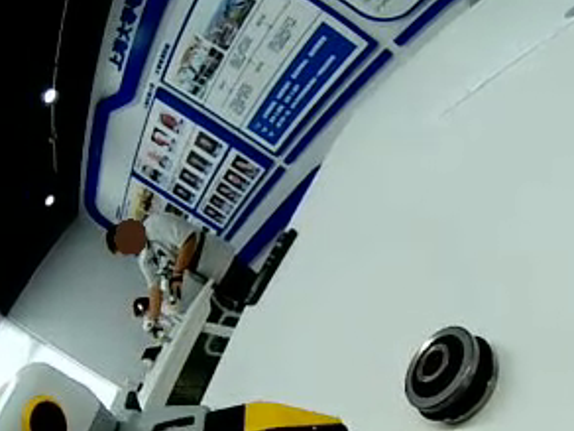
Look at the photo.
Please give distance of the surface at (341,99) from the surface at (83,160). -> 2729mm
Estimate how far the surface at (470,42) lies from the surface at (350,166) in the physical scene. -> 302mm
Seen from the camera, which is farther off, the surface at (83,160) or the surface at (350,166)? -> the surface at (83,160)
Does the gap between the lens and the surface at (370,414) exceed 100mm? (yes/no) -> yes
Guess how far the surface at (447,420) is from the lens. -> 152mm
